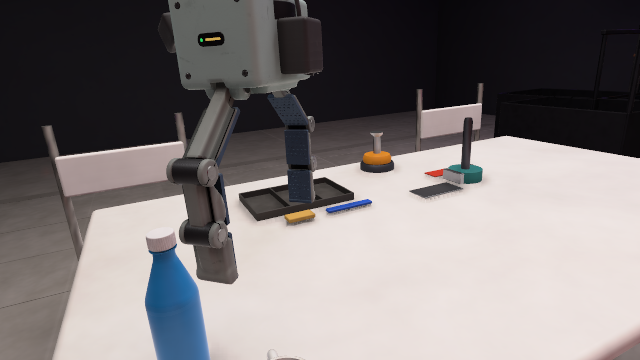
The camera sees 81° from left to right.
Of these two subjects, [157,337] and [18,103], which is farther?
[18,103]

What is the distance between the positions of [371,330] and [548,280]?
32.9 centimetres

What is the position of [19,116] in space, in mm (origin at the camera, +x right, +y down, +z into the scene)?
(-4129, -872, 5195)

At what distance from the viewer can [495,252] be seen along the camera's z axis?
73.6 centimetres

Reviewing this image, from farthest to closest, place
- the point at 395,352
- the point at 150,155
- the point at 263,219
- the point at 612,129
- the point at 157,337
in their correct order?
1. the point at 612,129
2. the point at 150,155
3. the point at 263,219
4. the point at 395,352
5. the point at 157,337

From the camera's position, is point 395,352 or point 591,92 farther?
point 591,92

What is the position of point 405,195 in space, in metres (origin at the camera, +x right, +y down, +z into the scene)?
(0.241, 0.044, 1.065)

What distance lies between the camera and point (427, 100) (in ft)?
26.846

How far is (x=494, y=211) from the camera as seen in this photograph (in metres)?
0.926

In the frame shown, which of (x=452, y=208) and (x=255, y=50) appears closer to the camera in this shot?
(x=255, y=50)

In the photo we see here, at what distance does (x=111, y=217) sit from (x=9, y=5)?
5667 mm

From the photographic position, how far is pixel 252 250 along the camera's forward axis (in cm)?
79.6

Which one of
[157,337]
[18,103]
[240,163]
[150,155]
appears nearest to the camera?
[157,337]

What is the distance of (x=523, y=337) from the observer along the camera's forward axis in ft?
1.688

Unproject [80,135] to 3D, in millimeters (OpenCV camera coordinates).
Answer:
(-3522, -654, 5561)

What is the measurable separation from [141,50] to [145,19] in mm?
446

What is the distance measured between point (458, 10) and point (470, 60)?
1.002 meters

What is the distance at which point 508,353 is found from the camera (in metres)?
0.489

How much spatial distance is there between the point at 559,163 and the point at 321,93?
19.803 ft

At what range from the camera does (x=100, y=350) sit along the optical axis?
1.747ft

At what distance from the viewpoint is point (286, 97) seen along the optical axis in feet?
1.063

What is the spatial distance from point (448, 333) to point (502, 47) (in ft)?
23.581

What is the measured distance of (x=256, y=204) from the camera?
1.045 meters
